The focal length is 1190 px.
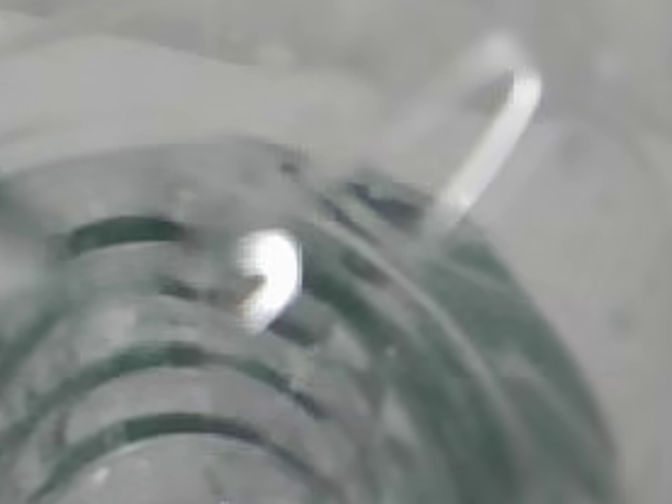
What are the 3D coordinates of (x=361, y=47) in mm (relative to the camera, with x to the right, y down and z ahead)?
(9, -78, 465)

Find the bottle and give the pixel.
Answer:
(159, 485)

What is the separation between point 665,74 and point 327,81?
0.13 metres

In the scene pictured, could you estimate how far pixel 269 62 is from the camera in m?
0.46

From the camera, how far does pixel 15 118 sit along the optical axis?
1.305 ft

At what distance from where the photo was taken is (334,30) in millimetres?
466

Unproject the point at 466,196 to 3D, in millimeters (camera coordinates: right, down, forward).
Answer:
(42, -18, 403)

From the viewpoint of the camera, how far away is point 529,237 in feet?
1.28

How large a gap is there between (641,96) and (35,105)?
227 mm

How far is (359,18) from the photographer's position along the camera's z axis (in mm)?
464

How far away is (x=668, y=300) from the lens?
14.73 inches

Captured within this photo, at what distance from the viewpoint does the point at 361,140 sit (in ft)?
1.39

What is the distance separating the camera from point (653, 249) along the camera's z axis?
1.301 feet
